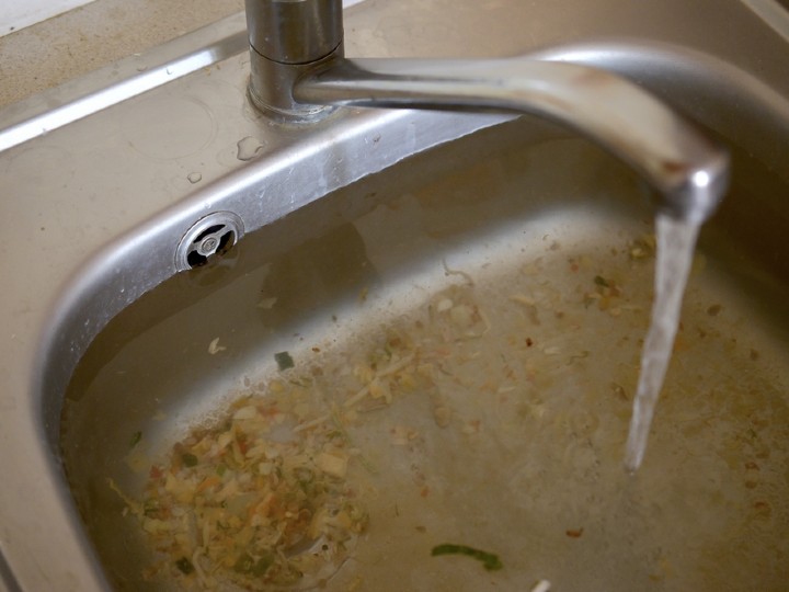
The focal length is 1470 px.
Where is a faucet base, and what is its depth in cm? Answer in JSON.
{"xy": [282, 87], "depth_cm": 73.9}
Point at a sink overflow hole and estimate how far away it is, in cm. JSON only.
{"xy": [208, 239], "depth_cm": 74.9}
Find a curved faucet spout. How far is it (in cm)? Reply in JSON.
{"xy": [546, 98], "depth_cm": 58.9}
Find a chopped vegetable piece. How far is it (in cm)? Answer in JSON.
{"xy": [471, 553], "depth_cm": 77.5}
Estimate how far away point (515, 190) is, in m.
0.851
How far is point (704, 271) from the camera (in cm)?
86.0
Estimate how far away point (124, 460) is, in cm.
75.4
